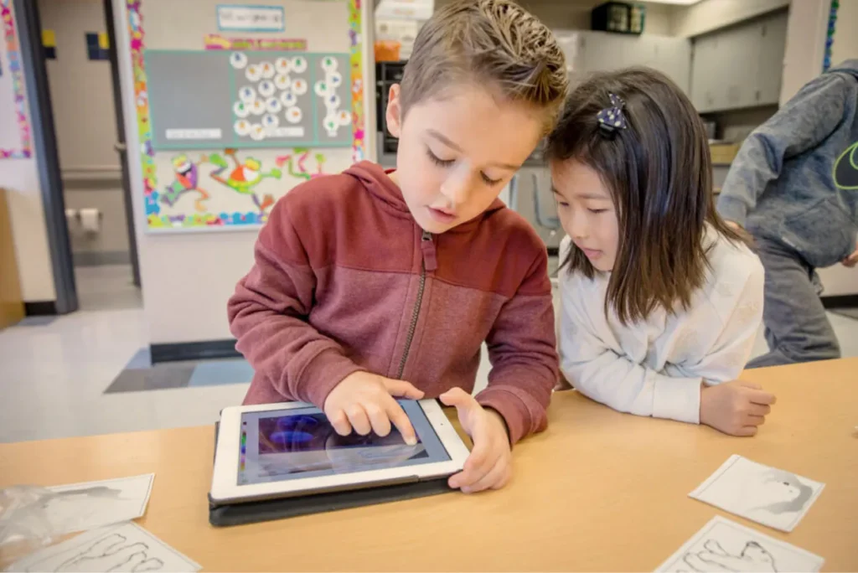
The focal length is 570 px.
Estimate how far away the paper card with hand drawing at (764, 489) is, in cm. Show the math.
Edge pixels: (688, 496), (823, 484)
Physical size ≈ 13.6 cm
Apparent size = √((823 − 688)² + (496 − 484)²) = 136 px
Distance from the camera = focal length × physical size ÷ apparent size = 570 × 13.6 ÷ 136 = 57.0 cm
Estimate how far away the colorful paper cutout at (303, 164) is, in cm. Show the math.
Edge pixels: (275, 160), (323, 164)
Physical size ≈ 21.4 cm
Apparent size = √((323 − 275)² + (164 − 160)²) = 48 px
Distance from the camera = focal length × physical size ÷ apparent size = 570 × 21.4 ÷ 48 = 254.1 cm
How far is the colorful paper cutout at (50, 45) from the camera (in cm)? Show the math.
Edge pixels: (47, 29), (50, 60)
Physical size ≈ 24.1 cm
Apparent size = √((50 − 47)² + (60 − 29)²) = 31 px
Distance from the camera = focal length × physical size ÷ apparent size = 570 × 24.1 ÷ 31 = 443.1 cm
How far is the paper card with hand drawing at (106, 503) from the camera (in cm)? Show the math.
Edge pixels: (45, 509), (150, 495)
Physical size ≈ 9.8 cm
Apparent size = √((150 − 45)² + (509 − 495)²) = 106 px
Distance from the camera = focal length × physical size ÷ apparent size = 570 × 9.8 ÷ 106 = 52.7 cm
